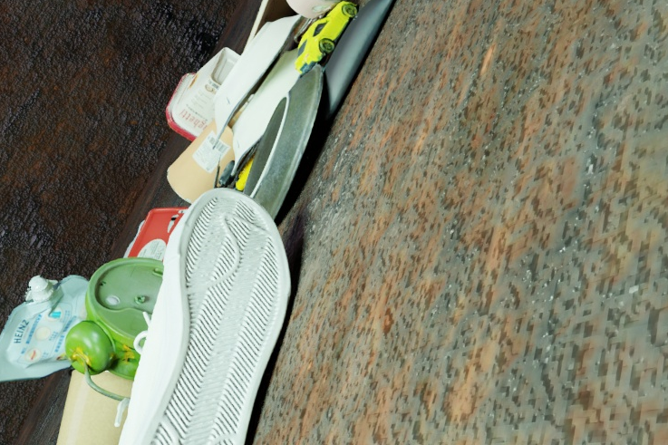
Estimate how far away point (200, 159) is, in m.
1.055
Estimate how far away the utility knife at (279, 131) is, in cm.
91.3
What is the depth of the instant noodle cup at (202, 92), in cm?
123.4
